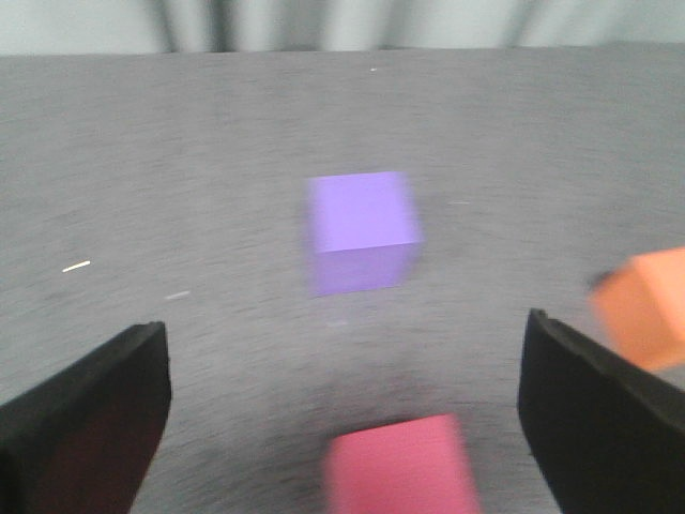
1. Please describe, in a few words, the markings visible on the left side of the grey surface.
Small, pale streaks
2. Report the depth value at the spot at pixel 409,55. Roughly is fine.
Approx. 53 centimetres
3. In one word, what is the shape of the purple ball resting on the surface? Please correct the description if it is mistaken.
Cube
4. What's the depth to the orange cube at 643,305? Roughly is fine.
Approx. 35 centimetres
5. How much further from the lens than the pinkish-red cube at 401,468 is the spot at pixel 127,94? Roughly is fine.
Approx. 20 centimetres
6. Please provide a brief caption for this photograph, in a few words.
Colourful cubes on a grey surface
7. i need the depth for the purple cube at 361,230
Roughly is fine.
Approx. 33 centimetres
